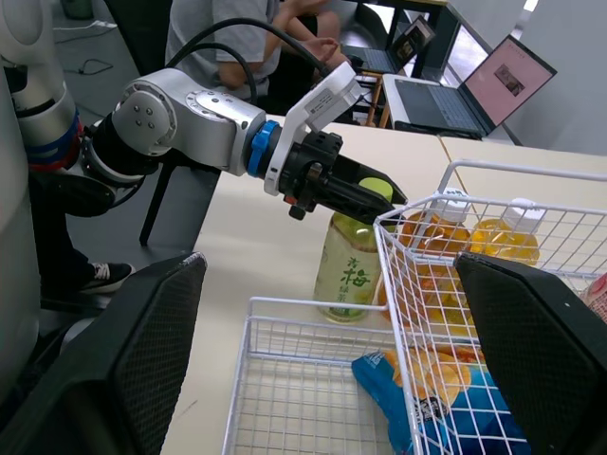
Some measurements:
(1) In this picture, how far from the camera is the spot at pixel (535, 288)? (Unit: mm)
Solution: Approximately 72 mm.
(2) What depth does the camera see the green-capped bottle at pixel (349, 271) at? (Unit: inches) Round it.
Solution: The green-capped bottle at pixel (349, 271) sits about 14 in away.
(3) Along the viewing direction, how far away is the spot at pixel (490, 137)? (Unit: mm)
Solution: Depth: 1121 mm.
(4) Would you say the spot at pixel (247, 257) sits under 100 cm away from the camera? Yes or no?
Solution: Yes
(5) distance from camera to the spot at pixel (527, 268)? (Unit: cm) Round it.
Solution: 8 cm, roughly.
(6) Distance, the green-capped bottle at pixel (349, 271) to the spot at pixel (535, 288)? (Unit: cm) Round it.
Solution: approx 27 cm
